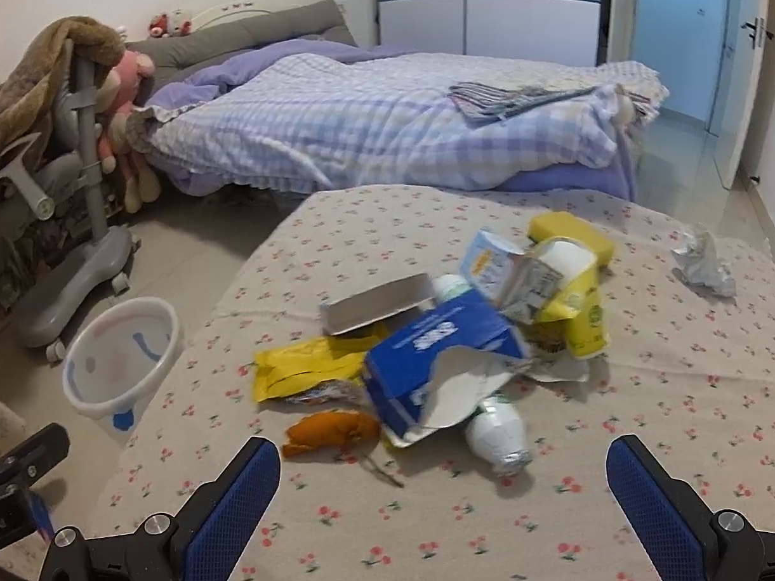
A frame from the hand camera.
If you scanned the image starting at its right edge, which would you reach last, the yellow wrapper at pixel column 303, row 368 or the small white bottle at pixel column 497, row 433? The yellow wrapper.
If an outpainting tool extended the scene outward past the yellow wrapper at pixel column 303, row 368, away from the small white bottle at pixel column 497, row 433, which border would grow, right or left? Left.
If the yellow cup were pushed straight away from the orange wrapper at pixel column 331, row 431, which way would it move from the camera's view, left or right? Right.
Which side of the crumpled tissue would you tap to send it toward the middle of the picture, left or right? Right.
